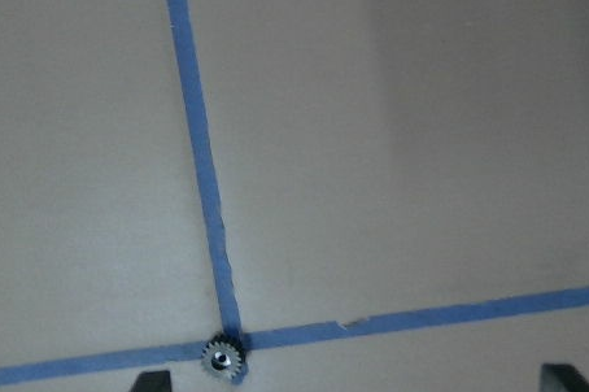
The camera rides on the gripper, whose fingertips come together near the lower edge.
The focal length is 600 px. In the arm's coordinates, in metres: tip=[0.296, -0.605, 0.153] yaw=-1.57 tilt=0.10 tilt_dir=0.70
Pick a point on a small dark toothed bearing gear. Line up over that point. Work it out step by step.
Small dark toothed bearing gear: at (222, 358)
Going straight down, the gripper lands at: (351, 267)
Gap right in the picture ≈ -0.068 m
Gap up in the picture ≈ -0.048 m
Picture right, in the arm's axes = (cos(yaw), sin(yaw)) = (cos(-1.57), sin(-1.57)) = (0.001, -1.000)
Picture up, in the arm's axes = (-sin(yaw), cos(yaw)) = (1.000, 0.001)
Move = gap right × picture right + gap up × picture up = -0.068 × (0.001, -1.000) + (-0.048) × (1.000, 0.001) = (-0.048, 0.068) m
Target = tip + move = (0.296, -0.605) + (-0.048, 0.068) = (0.248, -0.537) m
Distance to move = √((-0.048)² + 0.068²) = 0.083 m
Lined up already (within 0.02 m)? 0.083 ≥ 0.02, so no
